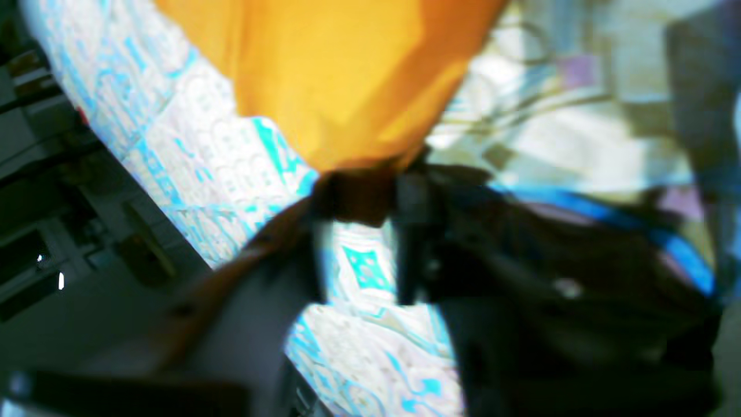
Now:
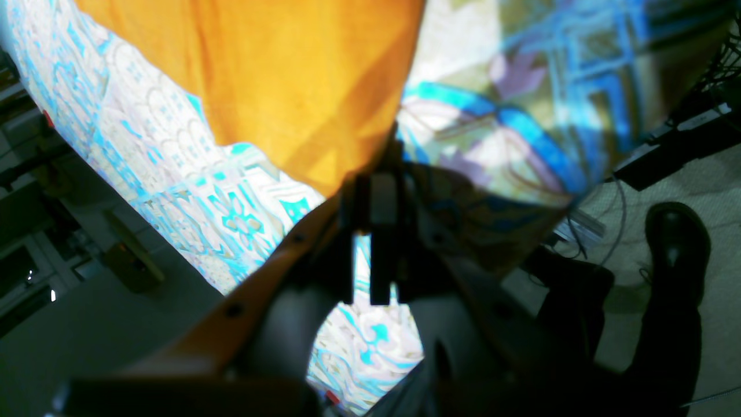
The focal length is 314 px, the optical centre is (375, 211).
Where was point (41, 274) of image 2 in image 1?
[53, 260]
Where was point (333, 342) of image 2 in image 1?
[368, 379]
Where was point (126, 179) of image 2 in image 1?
[162, 187]
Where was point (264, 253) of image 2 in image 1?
hidden
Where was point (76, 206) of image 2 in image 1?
[94, 195]
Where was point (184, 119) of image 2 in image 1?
[249, 152]
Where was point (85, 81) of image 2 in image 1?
[140, 95]
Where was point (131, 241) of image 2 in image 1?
[145, 235]
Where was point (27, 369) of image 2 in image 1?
[33, 353]
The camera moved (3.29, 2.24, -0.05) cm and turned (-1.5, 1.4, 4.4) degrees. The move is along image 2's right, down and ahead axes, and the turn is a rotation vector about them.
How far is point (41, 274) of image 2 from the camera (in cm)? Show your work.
Same point in image 1: (53, 260)
Lens distortion: small
Without the rotation = (53, 260) rotated by (1.5, -1.4, -4.4) degrees = (43, 278)
Disparity in y = 278 - 274 = 4 px, too small to triangulate
Depth: about 237.4 cm
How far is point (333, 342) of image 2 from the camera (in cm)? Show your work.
Same point in image 1: (368, 379)
Lens distortion: small
Without the rotation = (368, 379) rotated by (1.5, -1.4, -4.4) degrees = (373, 369)
Disparity in x = 373 - 333 = 40 px
Pixels from centre = 373 - 375 = -2 px
Depth = (focal length * move right - pixels from centre * move ahead) / disparity = (314 * 3.29 - (-2) * (-0.05)) / 40 = (1033.06 - 0.1) / 40 = 1032.96 / 40 = 25.8 cm
